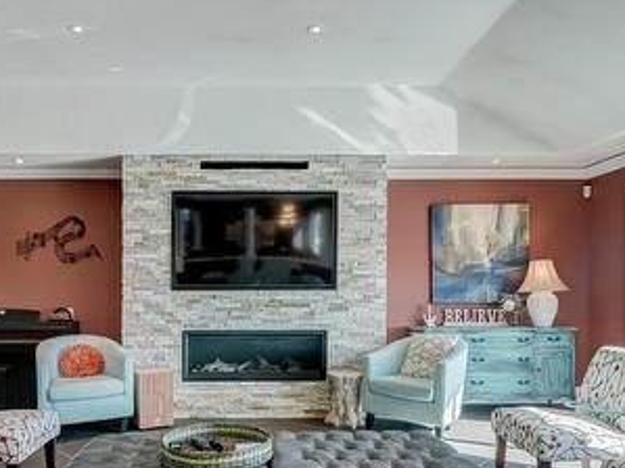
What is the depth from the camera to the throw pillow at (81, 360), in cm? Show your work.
Edge pixels: (58, 360), (105, 360)
Actual span across the line of sight ≈ 38.3 cm
Apparent span = 105 - 58 = 47 px
Focal length ≈ 560 px
Depth = focal length * actual span / apparent span = 560 * 38.3 / 47 = 456.3 cm
